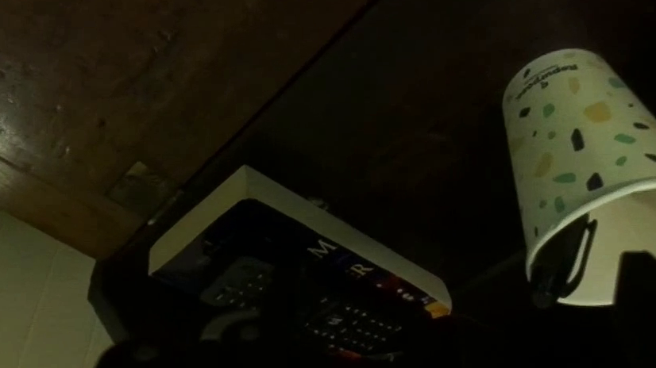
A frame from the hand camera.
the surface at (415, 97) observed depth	0.325 m.
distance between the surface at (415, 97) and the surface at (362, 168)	0.062 m.
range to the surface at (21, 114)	0.332 m.
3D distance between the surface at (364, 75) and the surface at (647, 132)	0.141 m.
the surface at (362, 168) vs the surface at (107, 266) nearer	The surface at (362, 168).
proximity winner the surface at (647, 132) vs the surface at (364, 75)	The surface at (647, 132).
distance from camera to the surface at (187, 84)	0.317 m.
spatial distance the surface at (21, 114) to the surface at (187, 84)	0.096 m.
